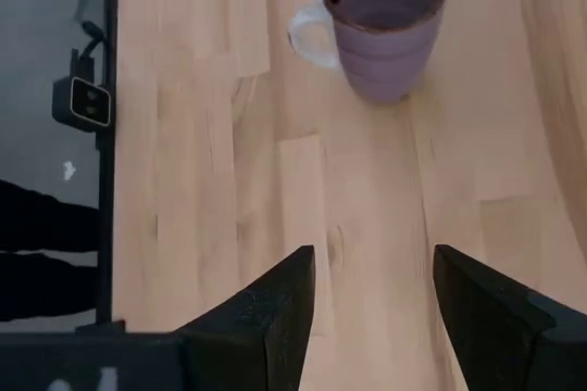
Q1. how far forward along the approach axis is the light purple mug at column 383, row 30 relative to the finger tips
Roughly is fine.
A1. 16 cm in the pointing direction.

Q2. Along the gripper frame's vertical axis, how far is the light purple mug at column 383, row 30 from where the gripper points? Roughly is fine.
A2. Shift 8 cm up.

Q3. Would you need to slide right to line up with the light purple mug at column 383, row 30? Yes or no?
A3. yes

